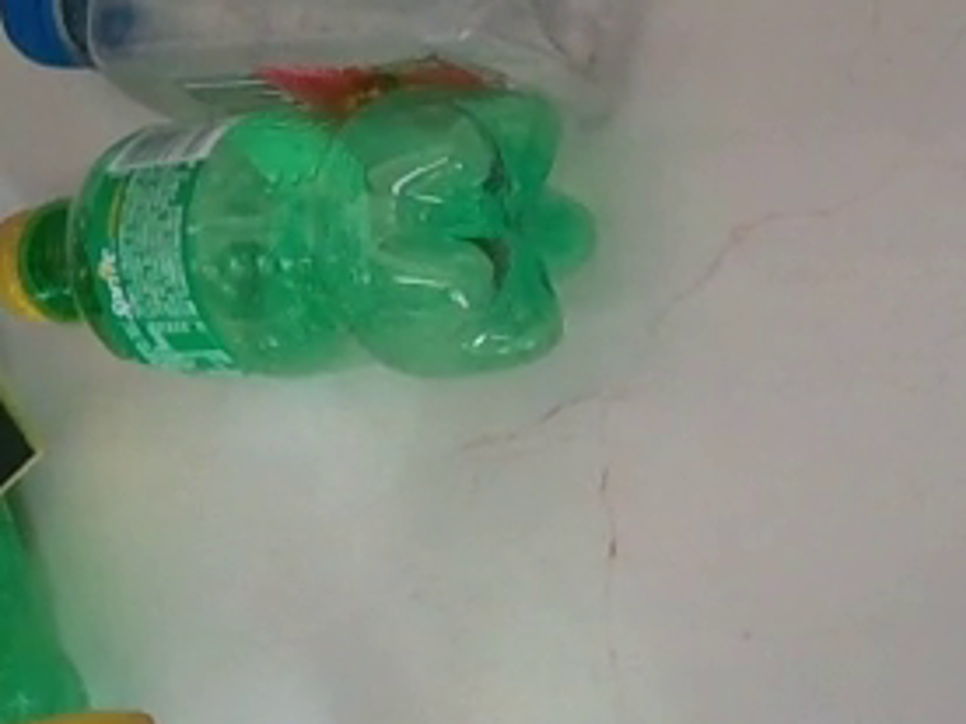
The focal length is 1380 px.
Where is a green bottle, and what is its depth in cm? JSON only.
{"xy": [281, 239], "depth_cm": 28.3}
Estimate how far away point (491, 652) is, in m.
0.313
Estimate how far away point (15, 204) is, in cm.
38.7
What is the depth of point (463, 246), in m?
0.271
